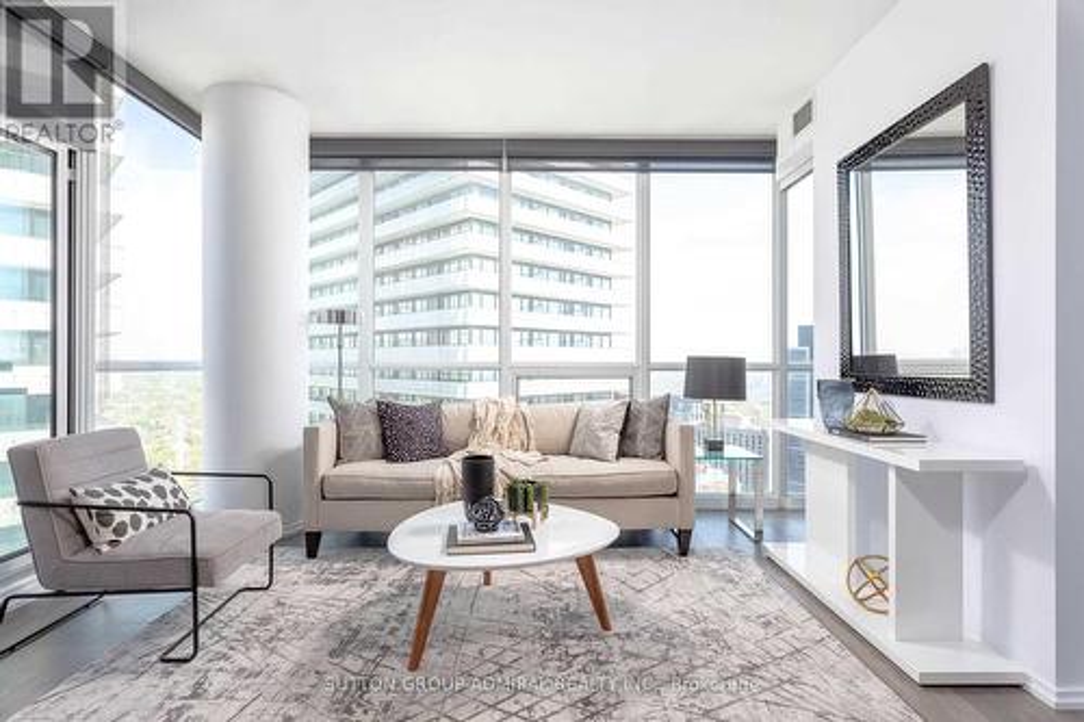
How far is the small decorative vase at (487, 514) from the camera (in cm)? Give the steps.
Edge pixels: (466, 514), (505, 514)
Actual size ~ 16.3 cm
Size in the image = 505 - 466 = 39 px
Focal length ~ 620 px
Distance = focal length * actual size / size in the image = 620 * 16.3 / 39 = 259.1 cm
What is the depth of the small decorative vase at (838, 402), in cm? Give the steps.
Edge pixels: (835, 378), (835, 431)
Actual size ~ 25.7 cm
Size in the image = 431 - 378 = 53 px
Distance = focal length * actual size / size in the image = 620 * 25.7 / 53 = 300.6 cm
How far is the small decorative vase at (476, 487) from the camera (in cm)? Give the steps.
Edge pixels: (466, 454), (468, 514)
Actual size ~ 25.9 cm
Size in the image = sqrt((468 - 466)**2 + (514 - 454)**2) = 60 px
Distance = focal length * actual size / size in the image = 620 * 25.9 / 60 = 267.6 cm
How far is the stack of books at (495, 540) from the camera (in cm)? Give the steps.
Edge pixels: (445, 540), (533, 537)
Actual size ~ 33.8 cm
Size in the image = sqrt((533 - 445)**2 + (540 - 537)**2) = 88 px
Distance = focal length * actual size / size in the image = 620 * 33.8 / 88 = 238.1 cm
